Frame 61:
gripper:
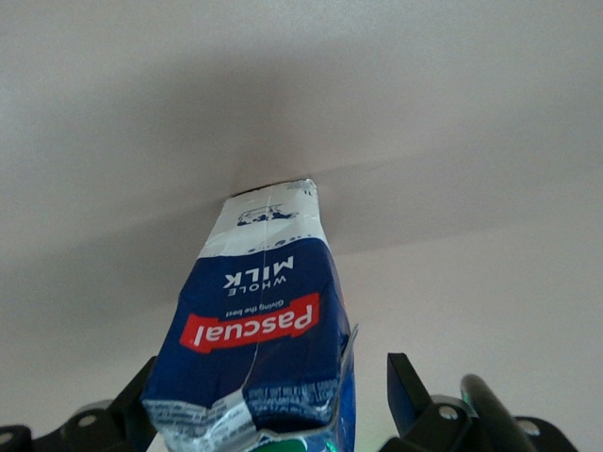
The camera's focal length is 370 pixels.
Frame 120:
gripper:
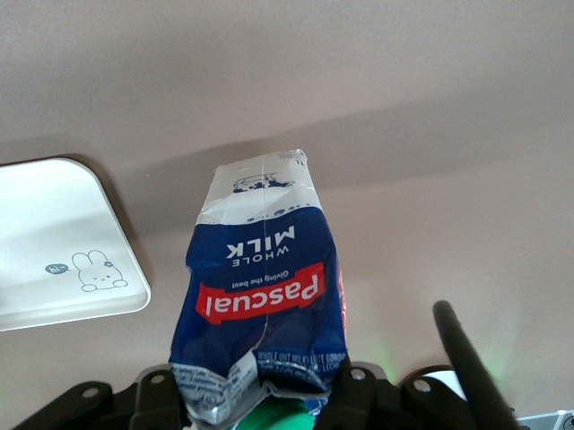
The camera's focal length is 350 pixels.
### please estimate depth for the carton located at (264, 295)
~135 millimetres

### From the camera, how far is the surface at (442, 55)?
~319 millimetres

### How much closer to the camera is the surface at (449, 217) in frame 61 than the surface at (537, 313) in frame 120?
219 millimetres

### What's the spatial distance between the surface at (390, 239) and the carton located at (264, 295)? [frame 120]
~330 millimetres

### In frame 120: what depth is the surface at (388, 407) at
~104 millimetres

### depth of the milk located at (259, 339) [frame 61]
~133 millimetres

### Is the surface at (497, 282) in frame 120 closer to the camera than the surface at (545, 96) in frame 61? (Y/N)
N

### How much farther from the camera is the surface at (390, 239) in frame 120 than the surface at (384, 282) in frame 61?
94 millimetres

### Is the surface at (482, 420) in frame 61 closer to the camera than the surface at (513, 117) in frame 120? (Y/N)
Y

